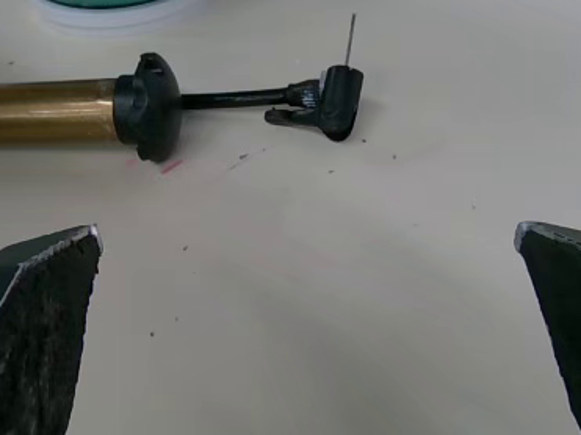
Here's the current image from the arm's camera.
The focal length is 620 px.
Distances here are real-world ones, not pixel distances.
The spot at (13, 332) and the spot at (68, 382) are 1.9 centimeters apart.
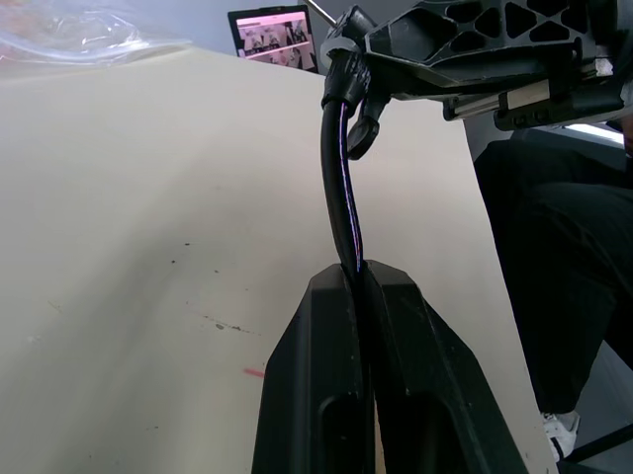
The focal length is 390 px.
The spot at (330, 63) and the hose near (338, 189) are 3.6 centimeters apart.
